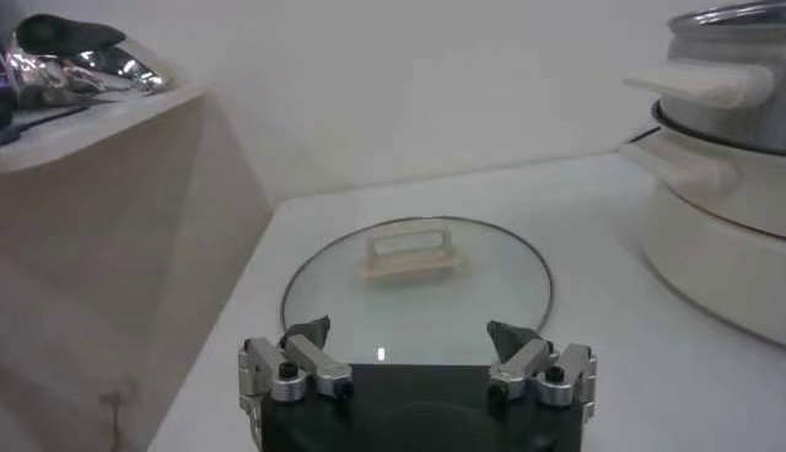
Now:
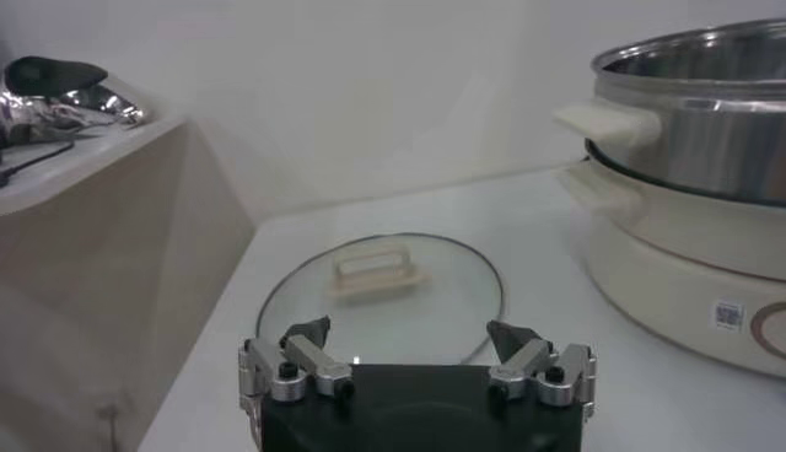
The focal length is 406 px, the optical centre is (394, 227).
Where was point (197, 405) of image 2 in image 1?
[218, 390]
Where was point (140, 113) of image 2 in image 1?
[159, 80]
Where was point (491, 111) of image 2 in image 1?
[528, 92]
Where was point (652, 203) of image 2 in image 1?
[748, 174]
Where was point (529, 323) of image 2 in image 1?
[585, 311]
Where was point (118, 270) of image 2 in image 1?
[127, 250]
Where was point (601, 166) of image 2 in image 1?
[679, 135]
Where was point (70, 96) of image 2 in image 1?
[85, 57]
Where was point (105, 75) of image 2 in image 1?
[123, 37]
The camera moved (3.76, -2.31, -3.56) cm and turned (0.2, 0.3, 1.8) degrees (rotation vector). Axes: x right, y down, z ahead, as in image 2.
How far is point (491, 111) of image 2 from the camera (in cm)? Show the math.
Same point in image 1: (528, 92)
Lens distortion: small
Corrected for the turn = (528, 92) rotated by (-0.2, -0.3, -1.8) degrees = (521, 90)
Disparity in x = 521 - 491 = 30 px
Pixels from centre = 521 - 394 = 127 px
Depth = (focal length · move right - pixels from centre · move ahead) / disparity = (406 · 3.76 - 127 · (-3.56)) / 30 = (1526.56 - (-452.12)) / 30 = 1978.68 / 30 = 66.0 cm
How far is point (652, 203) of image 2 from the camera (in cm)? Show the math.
Same point in image 1: (748, 174)
Lens distortion: small
Corrected for the turn = (748, 174) rotated by (-0.2, -0.3, -1.8) degrees = (742, 165)
Disparity in x = 742 - 652 = 90 px
Pixels from centre = 742 - 394 = 348 px
Depth = (focal length · move right - pixels from centre · move ahead) / disparity = (406 · 3.76 - 348 · (-3.56)) / 90 = (1526.56 - (-1238.88)) / 90 = 2765.44 / 90 = 30.7 cm
